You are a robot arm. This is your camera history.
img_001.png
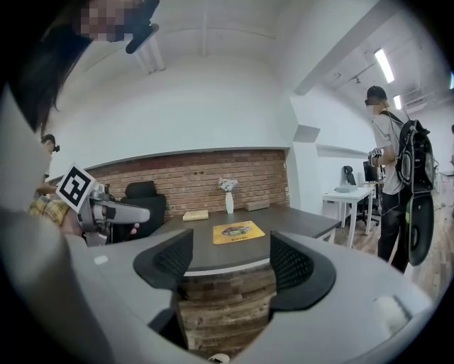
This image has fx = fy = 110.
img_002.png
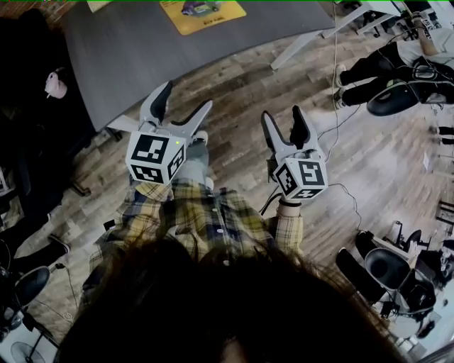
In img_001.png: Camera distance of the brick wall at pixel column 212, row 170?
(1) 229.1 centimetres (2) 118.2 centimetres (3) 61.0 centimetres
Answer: 2
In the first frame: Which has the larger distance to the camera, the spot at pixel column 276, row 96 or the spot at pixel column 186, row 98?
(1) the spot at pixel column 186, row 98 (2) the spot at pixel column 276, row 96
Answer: 2
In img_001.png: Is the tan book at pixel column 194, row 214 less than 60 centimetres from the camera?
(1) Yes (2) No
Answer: 2
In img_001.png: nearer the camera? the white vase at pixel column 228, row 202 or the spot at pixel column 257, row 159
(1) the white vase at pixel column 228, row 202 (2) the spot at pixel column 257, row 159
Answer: 1
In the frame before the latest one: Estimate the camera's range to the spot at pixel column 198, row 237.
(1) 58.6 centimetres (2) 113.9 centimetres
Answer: 1
